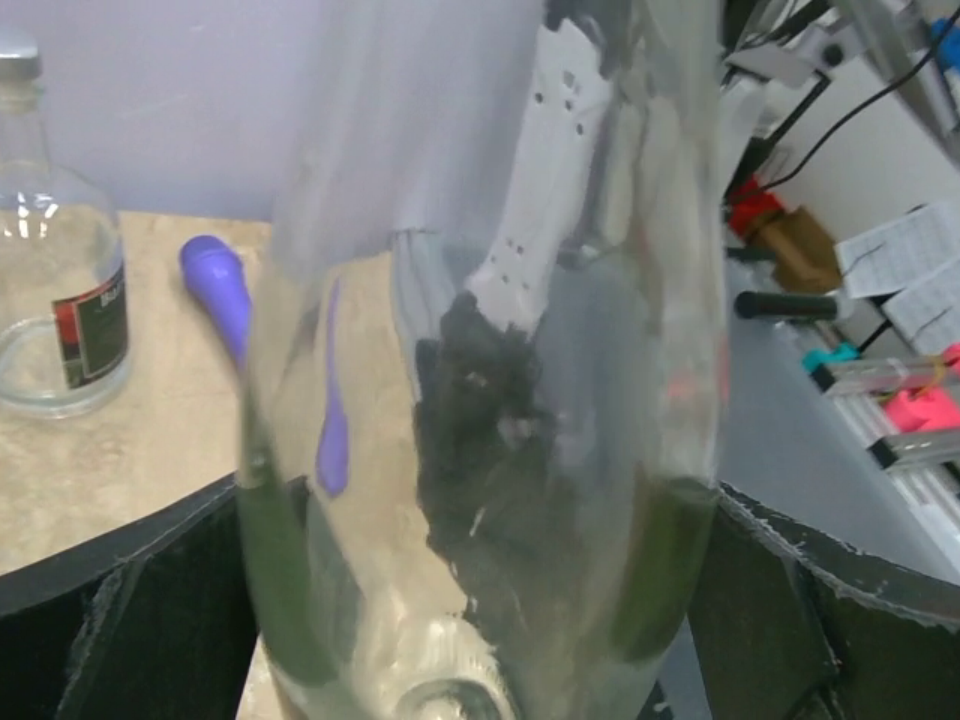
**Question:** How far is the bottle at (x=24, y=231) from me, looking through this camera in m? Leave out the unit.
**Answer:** 0.35

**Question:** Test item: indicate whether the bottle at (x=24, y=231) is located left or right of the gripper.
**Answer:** left

